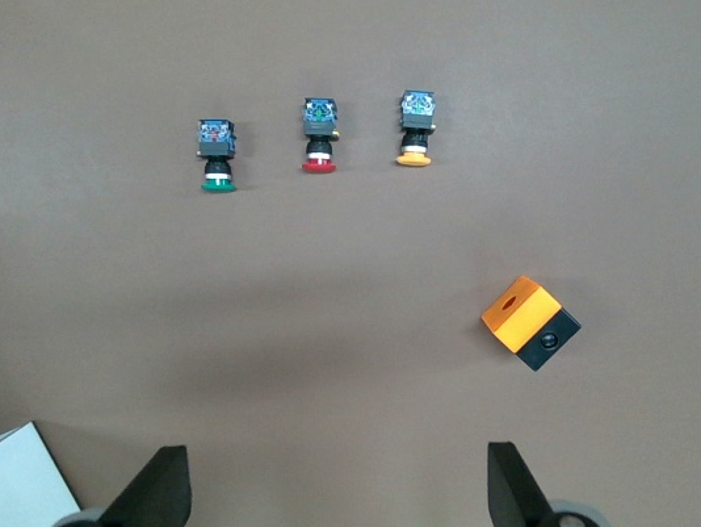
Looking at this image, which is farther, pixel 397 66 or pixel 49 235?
pixel 49 235

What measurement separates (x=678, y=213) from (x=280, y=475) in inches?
23.20

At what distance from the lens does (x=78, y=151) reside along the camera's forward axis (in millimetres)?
614

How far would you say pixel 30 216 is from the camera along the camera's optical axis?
0.630m

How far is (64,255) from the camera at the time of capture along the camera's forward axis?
63.5cm

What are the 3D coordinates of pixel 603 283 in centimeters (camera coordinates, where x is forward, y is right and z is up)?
(59.7, 30.5, -2.4)

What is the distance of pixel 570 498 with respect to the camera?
0.644 meters

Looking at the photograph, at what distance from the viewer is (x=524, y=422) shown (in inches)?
24.85

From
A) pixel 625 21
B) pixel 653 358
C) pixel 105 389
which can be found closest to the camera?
pixel 625 21

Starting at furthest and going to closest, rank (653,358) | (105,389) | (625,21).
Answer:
(105,389) → (653,358) → (625,21)

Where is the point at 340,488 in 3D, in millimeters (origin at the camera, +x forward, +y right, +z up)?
(662, -12, -294)

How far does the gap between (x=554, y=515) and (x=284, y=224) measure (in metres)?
0.530

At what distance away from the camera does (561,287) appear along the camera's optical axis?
60.1 centimetres

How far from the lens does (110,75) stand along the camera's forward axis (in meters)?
0.597

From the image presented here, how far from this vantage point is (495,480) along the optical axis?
0.501 ft

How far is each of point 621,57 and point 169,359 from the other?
645mm

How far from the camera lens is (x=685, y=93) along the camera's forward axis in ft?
1.830

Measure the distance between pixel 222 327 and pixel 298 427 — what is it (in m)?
0.160

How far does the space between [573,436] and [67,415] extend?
2.137 ft

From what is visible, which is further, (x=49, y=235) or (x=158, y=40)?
(x=49, y=235)

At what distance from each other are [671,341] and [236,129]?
583 millimetres

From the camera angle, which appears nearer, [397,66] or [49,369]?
[397,66]

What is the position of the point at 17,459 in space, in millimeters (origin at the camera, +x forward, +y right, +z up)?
(624, -401, -236)
